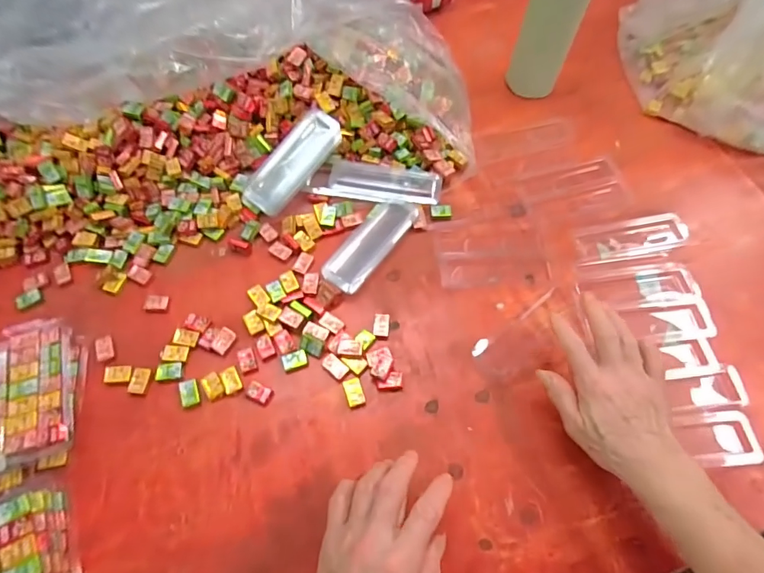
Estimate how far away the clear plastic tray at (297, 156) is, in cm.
55.4
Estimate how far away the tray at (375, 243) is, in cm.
52.2
